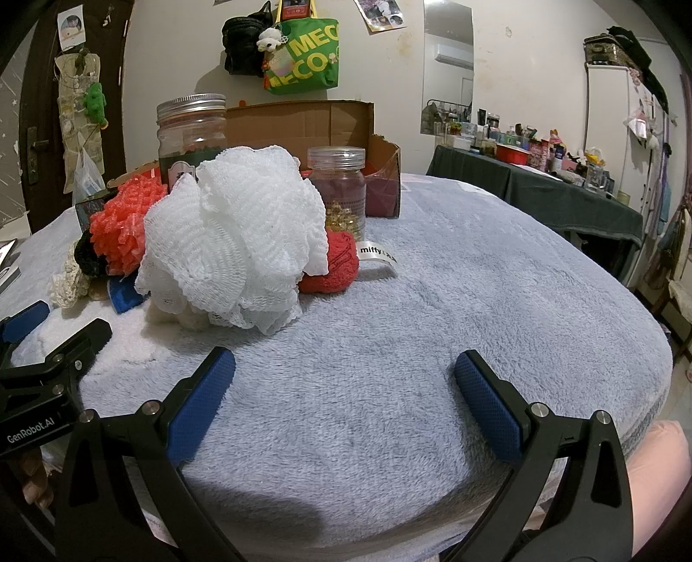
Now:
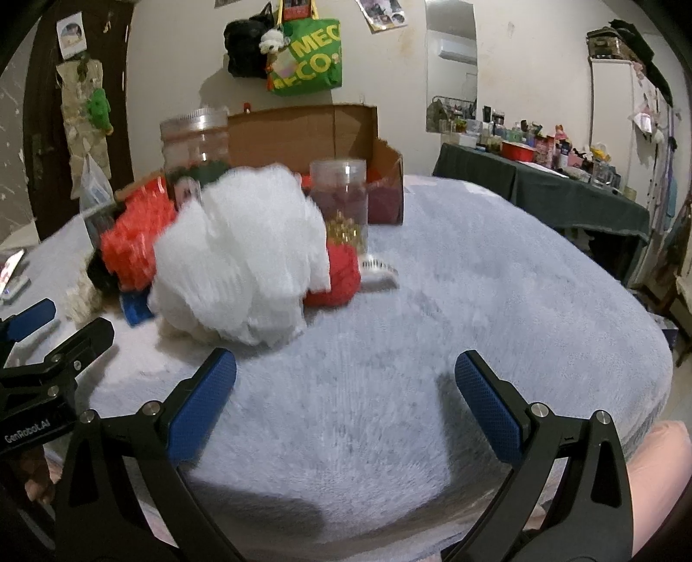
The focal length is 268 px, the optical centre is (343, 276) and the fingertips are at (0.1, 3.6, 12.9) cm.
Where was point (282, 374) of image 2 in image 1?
[275, 363]
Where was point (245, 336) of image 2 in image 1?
[237, 319]
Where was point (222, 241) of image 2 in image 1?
[217, 216]
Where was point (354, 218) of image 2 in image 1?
[350, 207]
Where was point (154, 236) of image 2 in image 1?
[145, 214]
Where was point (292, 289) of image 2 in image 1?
[289, 267]
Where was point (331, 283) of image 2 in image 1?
[329, 267]
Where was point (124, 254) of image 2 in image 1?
[113, 235]
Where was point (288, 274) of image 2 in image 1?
[285, 251]
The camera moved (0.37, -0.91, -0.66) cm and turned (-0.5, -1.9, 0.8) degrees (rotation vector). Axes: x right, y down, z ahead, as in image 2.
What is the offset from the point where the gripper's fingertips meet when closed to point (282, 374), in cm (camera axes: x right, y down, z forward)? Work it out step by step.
Match in image 1: (275, 363)
Lens distortion: too large to triangulate
Depth by eye ≈ 11.7 cm
Right of the camera ≈ -2.9 cm
Down from the camera ≈ 4.6 cm
From the fingertips = (right, down, depth) - fingertips = (-2.9, 4.6, 11.7) - (0.1, 3.6, 12.9) = (-3.0, 1.0, -1.2) cm
Between the fingers? maybe
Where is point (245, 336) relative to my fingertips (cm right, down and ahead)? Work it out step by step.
Match in image 1: (237, 319)
Lens distortion: small
Corrected for the turn = (237, 319) rotated by (0.5, 1.9, -0.8) degrees = (248, 317)
Parallax in y = 317 - 336 = -19 px
Pixels from centre = 317 - 276 = 41 px
Depth = (focal length × move down - pixels from centre × move ahead) / parallax = (268 × (-0.91) - 41 × (-0.66)) / (-19) = (-243.88 - (-27.06)) / (-19) = -216.82 / (-19) = 11.4 cm
Right of the camera ≈ -4.4 cm
Down from the camera ≈ 2.7 cm
From the fingertips = (right, down, depth) - fingertips = (-4.4, 2.7, 11.4) - (0.1, 3.6, 12.9) = (-4.5, -0.9, -1.5) cm
Between the fingers? maybe
